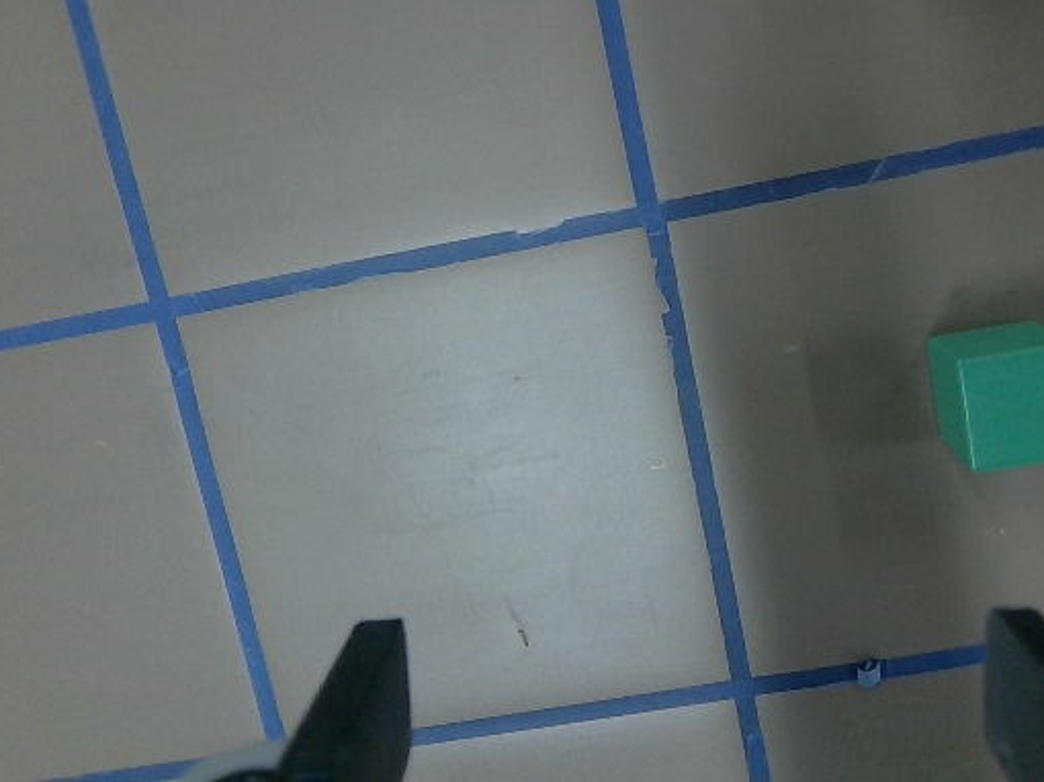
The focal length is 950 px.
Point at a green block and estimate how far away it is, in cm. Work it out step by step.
Position in the image: (1008, 381)
Edge pixels: (999, 325), (1019, 465)
Size in pixels = √((1019 - 999)² + (465 - 325)²) = 141 px
True size ≈ 6.2 cm
Distance from the camera = focal length · true size / size in pixels = 950 · 6.2 / 141 = 41.8 cm
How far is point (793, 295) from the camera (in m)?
0.436
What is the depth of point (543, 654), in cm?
47.1
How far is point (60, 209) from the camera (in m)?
0.449
